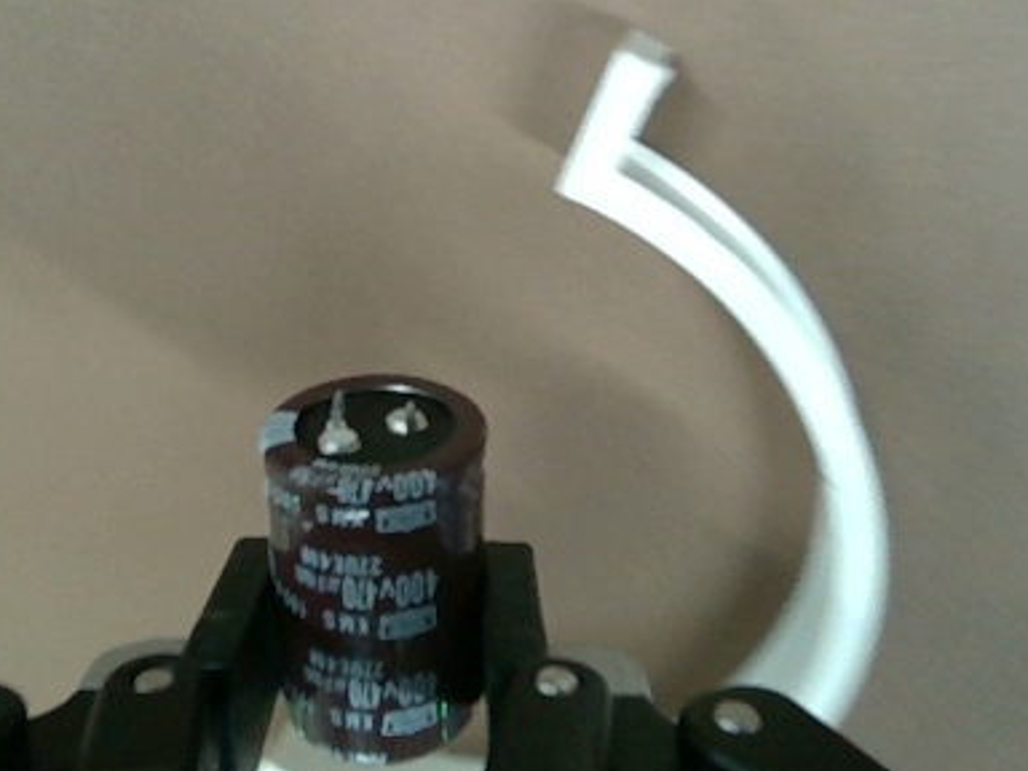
### Numbering the items starting from the image's left edge, which gets number 1, the white curved strip or the dark maroon capacitor?
the dark maroon capacitor

### If this image were projected onto a thin translucent screen, which side of the white curved strip would the dark maroon capacitor seem to be on, right or left, to someone standing behind the screen?
right

